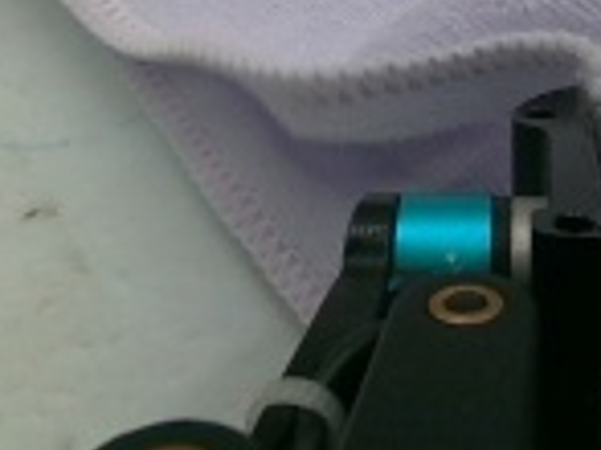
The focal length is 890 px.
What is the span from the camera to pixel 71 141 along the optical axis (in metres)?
0.153

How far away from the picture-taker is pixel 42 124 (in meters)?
0.155

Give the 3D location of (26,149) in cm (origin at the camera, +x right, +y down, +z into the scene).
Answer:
(-4.2, -1.3, 15.4)

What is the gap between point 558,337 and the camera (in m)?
0.079

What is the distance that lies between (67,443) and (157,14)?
6.1 centimetres

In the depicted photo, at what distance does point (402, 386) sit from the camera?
0.212 ft

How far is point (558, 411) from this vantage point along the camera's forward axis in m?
0.081

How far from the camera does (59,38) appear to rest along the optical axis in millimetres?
161

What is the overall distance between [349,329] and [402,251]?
0.010 meters

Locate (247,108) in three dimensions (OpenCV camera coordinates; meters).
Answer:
(-0.007, -0.017, 0.131)

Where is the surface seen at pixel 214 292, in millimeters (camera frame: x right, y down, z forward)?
(-11, 9, 137)

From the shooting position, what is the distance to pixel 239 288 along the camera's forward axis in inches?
5.23

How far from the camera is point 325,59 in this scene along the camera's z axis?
118 mm

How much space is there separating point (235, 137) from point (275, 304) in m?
0.024

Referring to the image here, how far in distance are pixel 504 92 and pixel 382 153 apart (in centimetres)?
2.2

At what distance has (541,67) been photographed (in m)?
0.104

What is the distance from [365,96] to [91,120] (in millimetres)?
60

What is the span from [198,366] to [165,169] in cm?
2.9
